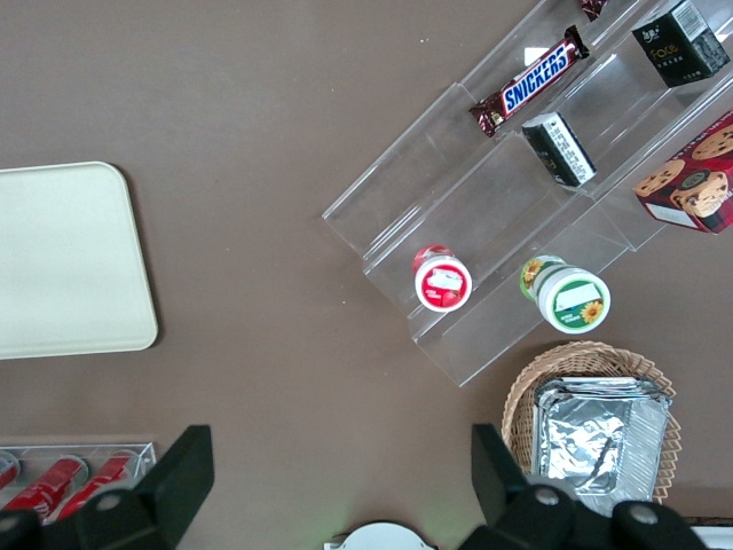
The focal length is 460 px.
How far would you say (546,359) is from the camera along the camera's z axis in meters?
0.591

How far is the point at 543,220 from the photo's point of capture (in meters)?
0.569

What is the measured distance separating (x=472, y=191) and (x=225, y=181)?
0.310 meters

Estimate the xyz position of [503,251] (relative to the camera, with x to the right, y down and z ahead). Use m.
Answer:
(0.167, -0.026, 0.583)

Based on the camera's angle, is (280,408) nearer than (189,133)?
No

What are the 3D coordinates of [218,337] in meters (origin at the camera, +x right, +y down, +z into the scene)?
(-0.214, 0.091, 0.626)

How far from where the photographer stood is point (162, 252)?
0.598 m

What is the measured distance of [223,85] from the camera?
54.1 centimetres

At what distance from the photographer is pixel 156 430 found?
0.669 m

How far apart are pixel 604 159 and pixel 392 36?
0.291m

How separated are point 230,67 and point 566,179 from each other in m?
0.396

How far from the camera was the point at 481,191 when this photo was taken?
56.9 centimetres

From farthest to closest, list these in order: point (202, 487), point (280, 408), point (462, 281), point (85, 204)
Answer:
point (280, 408), point (85, 204), point (462, 281), point (202, 487)

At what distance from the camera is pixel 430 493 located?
68.2 cm

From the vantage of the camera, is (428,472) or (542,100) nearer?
(542,100)

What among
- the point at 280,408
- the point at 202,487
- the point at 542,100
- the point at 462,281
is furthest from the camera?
the point at 280,408

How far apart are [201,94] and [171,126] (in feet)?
0.178

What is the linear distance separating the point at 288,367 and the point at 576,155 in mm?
445

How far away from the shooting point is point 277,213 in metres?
0.579

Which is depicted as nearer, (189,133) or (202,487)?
(202,487)

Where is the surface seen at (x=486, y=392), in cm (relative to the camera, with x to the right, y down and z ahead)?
(15.9, 17.1, 64.1)

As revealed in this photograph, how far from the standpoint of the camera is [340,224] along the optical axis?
1.901 feet

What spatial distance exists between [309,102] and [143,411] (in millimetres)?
494
